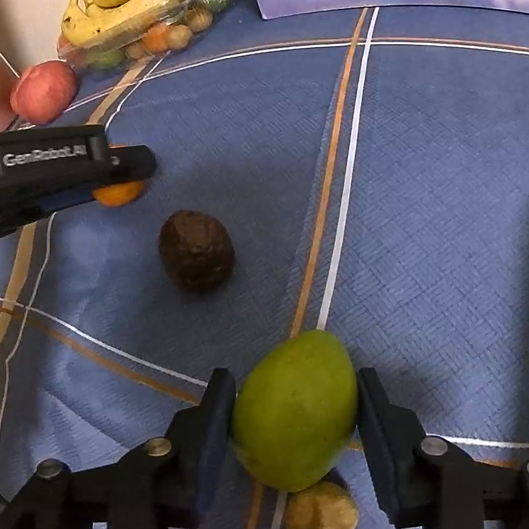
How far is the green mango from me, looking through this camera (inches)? It's 3.8 inches away.
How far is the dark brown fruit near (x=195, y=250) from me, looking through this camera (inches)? It's 5.6 inches away.
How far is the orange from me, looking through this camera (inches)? It's 7.1 inches away.
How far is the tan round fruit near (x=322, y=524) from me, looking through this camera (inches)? It's 3.7 inches away.
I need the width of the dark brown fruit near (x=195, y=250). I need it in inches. My estimate is 1.2 inches.
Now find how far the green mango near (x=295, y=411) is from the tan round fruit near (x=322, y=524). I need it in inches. The distance is about 1.6 inches.
